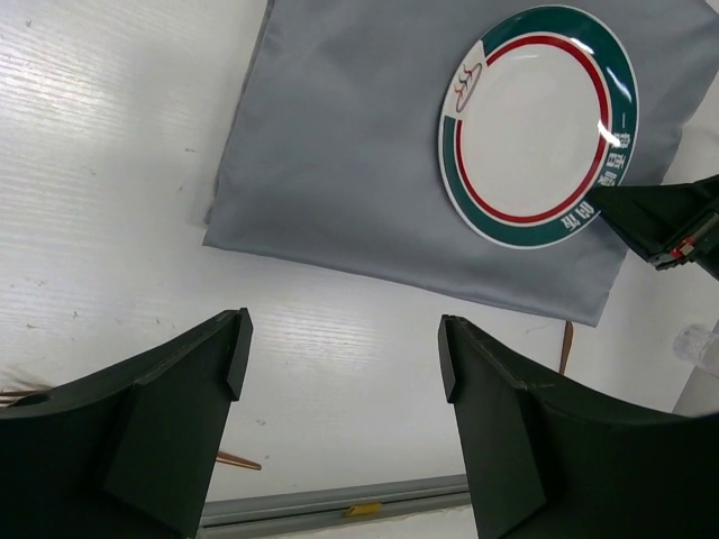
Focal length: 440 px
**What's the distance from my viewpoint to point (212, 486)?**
about 0.388 m

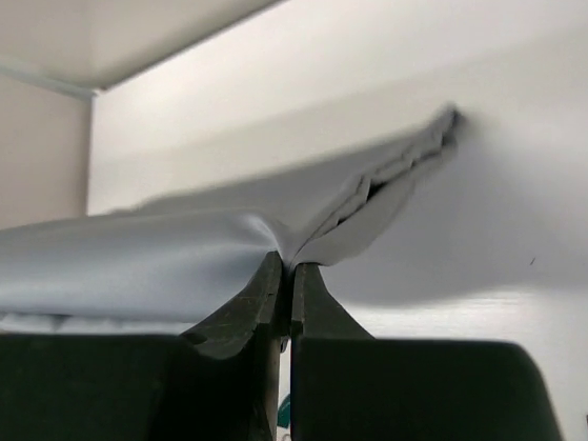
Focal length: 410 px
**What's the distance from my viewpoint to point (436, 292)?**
about 0.381 m

